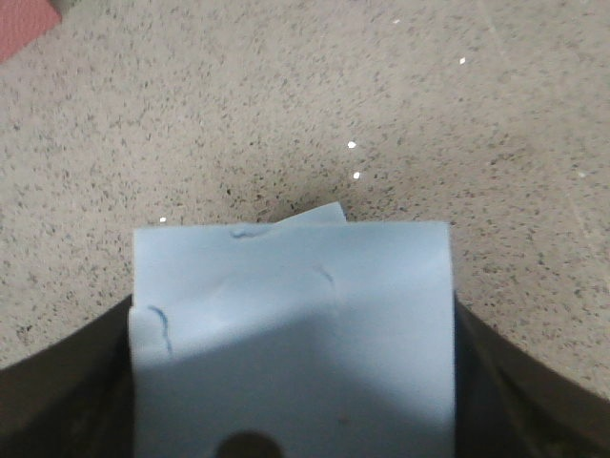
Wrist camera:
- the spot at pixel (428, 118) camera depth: 255 mm.
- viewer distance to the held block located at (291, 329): 87 mm.
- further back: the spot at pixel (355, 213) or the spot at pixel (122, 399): The spot at pixel (355, 213).
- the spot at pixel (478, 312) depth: 231 mm.
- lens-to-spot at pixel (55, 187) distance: 239 mm.
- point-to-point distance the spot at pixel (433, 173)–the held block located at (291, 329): 180 mm.
